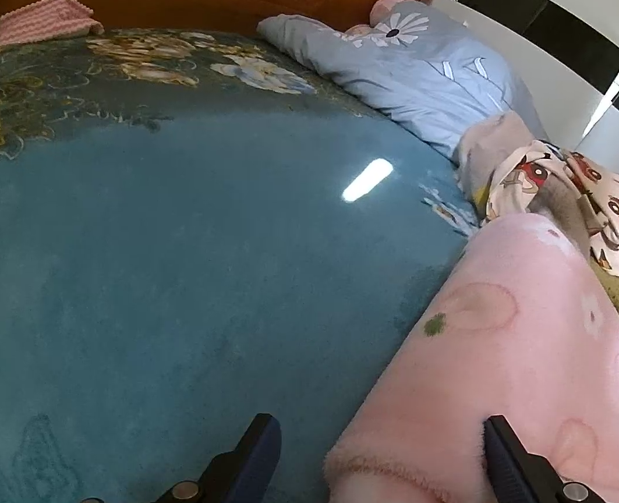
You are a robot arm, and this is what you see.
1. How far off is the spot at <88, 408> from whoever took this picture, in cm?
Approximately 10.1cm
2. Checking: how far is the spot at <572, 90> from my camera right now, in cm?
Approximately 126.2cm
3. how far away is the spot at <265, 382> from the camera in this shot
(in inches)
Approximately 5.5in
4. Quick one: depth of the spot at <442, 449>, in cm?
Approximately 8.5cm
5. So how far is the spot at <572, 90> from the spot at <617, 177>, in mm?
Approximately 1350mm
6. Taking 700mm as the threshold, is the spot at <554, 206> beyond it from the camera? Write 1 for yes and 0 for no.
0
